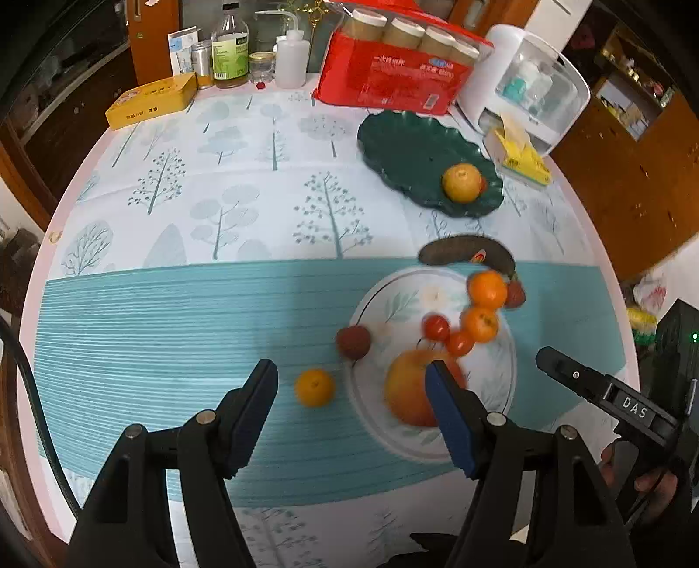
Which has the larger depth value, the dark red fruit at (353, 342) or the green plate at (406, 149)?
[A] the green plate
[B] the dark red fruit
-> [A]
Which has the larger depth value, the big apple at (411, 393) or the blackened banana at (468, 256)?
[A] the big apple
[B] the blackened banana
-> [B]
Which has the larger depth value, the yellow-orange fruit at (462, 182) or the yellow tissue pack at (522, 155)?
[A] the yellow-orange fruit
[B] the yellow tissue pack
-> [B]
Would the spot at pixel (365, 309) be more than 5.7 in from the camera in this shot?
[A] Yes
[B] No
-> [A]
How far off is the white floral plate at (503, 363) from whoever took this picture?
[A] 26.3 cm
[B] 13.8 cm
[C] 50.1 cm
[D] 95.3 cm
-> [A]
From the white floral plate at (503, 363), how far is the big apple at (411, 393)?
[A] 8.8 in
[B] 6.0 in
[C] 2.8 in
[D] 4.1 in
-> [B]
